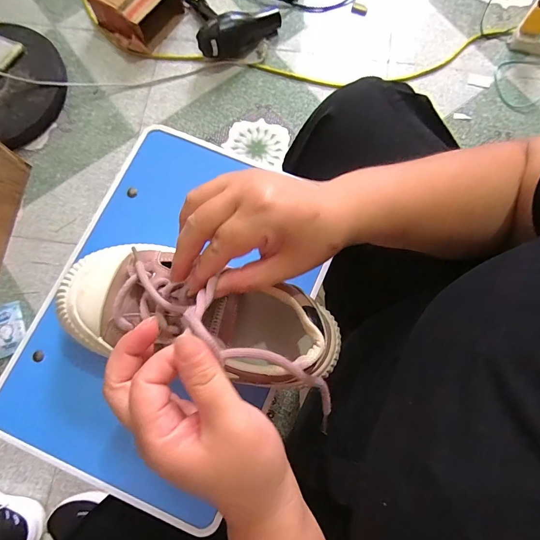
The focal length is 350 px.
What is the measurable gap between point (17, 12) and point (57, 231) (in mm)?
673

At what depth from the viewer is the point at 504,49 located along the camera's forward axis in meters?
0.963

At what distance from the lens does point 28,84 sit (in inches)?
36.07

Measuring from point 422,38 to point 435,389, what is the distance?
1.115 m

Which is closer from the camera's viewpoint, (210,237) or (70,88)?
(210,237)

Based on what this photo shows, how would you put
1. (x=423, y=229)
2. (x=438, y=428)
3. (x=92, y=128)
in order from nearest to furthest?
(x=438, y=428) → (x=423, y=229) → (x=92, y=128)

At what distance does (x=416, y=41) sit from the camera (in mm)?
1002

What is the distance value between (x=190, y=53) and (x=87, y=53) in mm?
284

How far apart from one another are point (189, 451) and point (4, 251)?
92.6cm

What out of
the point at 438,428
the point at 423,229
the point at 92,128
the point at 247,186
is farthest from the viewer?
the point at 92,128

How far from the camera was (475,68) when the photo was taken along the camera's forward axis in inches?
37.65

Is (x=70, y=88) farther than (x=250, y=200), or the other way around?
(x=70, y=88)

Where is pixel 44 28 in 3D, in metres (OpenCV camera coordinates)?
(-0.615, -0.650, 1.037)

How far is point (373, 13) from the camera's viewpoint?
1.013 metres

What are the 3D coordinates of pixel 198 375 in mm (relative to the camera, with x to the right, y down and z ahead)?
(-36, 54, 169)

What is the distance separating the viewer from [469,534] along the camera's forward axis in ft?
0.455

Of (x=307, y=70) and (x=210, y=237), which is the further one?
(x=307, y=70)

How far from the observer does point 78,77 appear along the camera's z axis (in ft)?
3.221

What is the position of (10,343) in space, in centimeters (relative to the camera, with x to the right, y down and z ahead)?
(-56.8, 17.0, 76.0)

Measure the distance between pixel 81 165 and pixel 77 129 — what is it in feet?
0.331

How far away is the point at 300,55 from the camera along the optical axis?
993 millimetres

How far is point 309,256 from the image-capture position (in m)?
0.231

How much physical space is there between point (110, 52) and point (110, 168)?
0.351m
